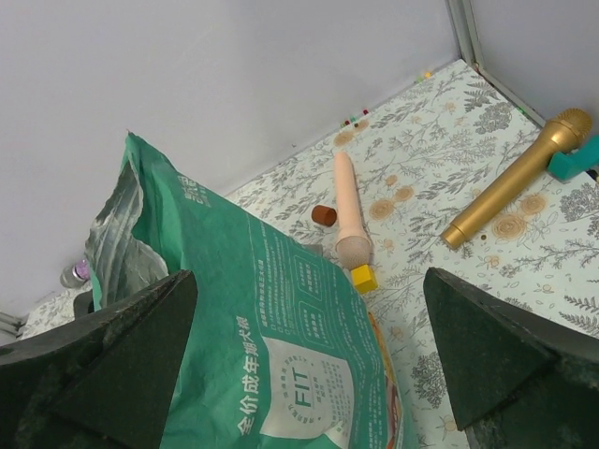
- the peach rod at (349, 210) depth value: 599 mm
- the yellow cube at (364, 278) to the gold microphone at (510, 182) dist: 219 mm
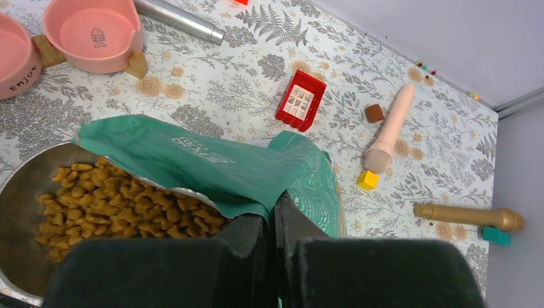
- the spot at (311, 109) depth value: 532 mm
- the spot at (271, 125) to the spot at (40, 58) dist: 365 mm
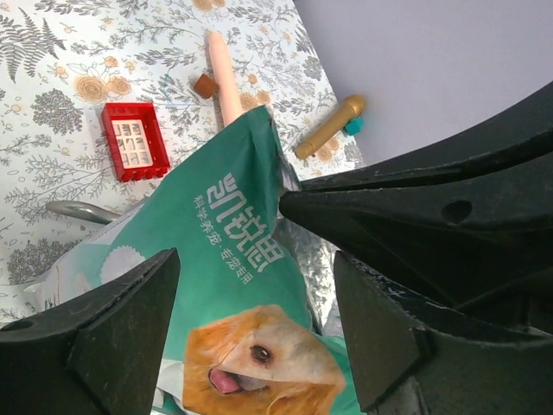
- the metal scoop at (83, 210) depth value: 402 mm
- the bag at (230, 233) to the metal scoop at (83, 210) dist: 285 mm
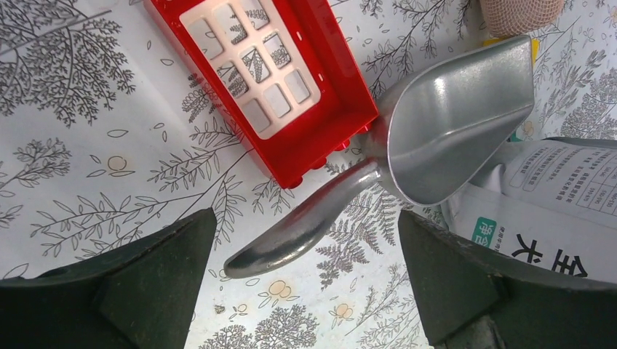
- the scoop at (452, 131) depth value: 235 mm
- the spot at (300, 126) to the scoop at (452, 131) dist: 127 mm
